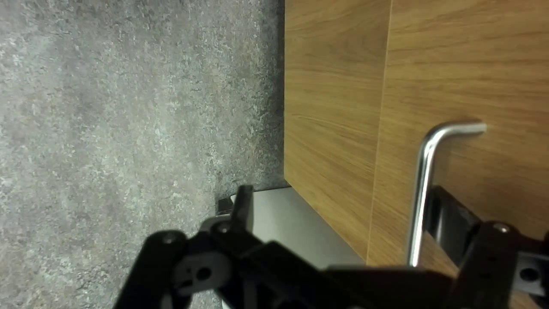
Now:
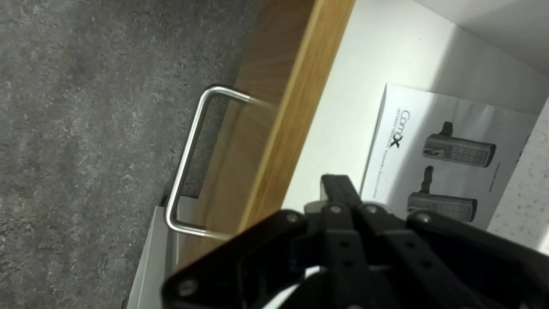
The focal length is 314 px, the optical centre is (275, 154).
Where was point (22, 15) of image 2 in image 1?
[5, 71]
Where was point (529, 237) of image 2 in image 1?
out of view
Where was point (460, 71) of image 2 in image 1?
out of view
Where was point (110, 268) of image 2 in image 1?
hidden
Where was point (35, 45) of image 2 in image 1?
[32, 98]
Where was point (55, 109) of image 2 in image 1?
[79, 155]
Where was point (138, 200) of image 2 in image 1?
[194, 214]
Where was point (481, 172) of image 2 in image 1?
out of view
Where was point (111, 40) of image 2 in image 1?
[104, 63]
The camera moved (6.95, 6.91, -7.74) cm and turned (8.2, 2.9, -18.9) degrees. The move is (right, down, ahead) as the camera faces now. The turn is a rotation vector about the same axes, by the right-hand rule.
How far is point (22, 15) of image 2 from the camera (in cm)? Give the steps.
Match in image 1: (5, 71)
Lens distortion: small
Corrected for the turn = (5, 71) rotated by (-8.2, -2.9, 18.9) degrees = (25, 30)
Disparity in y = 30 - 15 = 15 px
Pixels from centre = 30 - 154 = -124 px
Depth = (focal length × move down - pixels from centre × move ahead) / disparity = (314 × 6.91 - (-124) × (-7.74)) / 15 = (2169.74 - 959.76) / 15 = 1209.98 / 15 = 80.7 cm
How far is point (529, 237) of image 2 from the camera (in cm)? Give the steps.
Match in image 1: out of view, so can't triangulate
Estimated depth ≈ 17.1 cm
